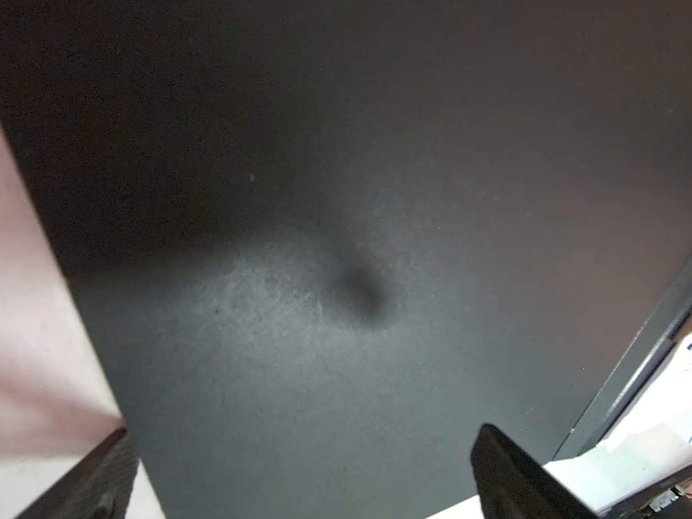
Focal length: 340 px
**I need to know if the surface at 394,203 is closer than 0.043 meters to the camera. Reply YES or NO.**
NO.

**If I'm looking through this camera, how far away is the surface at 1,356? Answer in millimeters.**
It's about 63 millimeters away.

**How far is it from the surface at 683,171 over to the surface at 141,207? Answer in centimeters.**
approx 18.0 centimeters

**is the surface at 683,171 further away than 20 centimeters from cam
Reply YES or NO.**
NO.

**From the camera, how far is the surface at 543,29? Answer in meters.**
It's about 0.084 meters away.

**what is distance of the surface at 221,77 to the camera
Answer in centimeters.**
It's 5.8 centimeters away.

